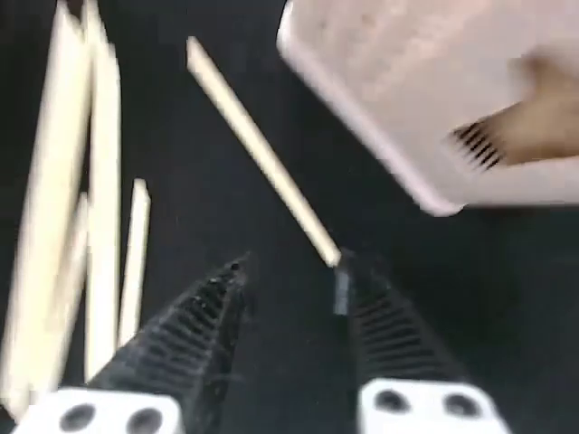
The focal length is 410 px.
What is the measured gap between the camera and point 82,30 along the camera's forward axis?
0.197m

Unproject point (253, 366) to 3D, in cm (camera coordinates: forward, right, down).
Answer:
(21.1, -1.6, 7.9)

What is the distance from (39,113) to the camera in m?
0.194

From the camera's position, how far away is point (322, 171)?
0.215 metres

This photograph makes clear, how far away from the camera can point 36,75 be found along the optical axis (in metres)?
0.194

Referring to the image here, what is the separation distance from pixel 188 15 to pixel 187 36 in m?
0.010

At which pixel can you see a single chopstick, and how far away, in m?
(262, 155), 0.210 m

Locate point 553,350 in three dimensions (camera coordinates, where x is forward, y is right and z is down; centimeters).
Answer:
(23.6, 15.4, 8.0)

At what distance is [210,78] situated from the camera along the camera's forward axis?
0.671 feet

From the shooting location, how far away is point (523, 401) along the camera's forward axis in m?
0.234

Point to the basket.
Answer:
(435,99)

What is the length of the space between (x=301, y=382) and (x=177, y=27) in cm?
19.0

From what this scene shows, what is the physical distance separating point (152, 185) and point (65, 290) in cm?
6.4

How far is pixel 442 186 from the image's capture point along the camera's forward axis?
0.213 meters

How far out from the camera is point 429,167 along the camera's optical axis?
206 millimetres

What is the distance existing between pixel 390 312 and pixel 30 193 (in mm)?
175
